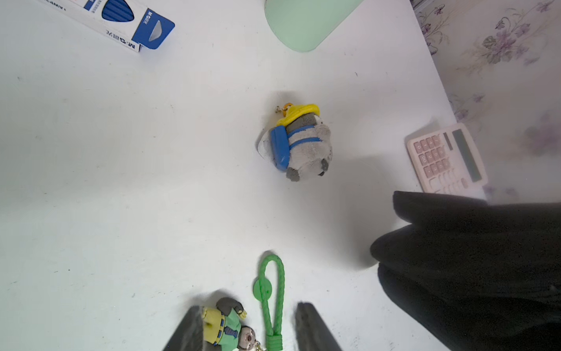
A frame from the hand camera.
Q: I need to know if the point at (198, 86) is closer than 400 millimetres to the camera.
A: Yes
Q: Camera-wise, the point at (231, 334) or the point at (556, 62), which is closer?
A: point at (231, 334)
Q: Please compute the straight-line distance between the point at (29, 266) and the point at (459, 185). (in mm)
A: 618
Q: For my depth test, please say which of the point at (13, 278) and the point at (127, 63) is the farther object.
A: point at (127, 63)
